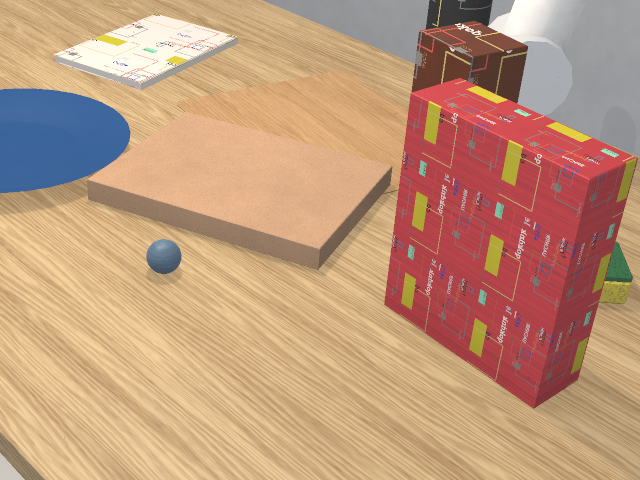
Q: Hey, how wide's the box @ (504, 235)?
A: around 0.179 m
Q: Planning a pinch grasp on the ball: how wide is it?
A: around 0.030 m
Q: Which sits in front relative to the camera, the box @ (504, 235) or the book?
A: the box
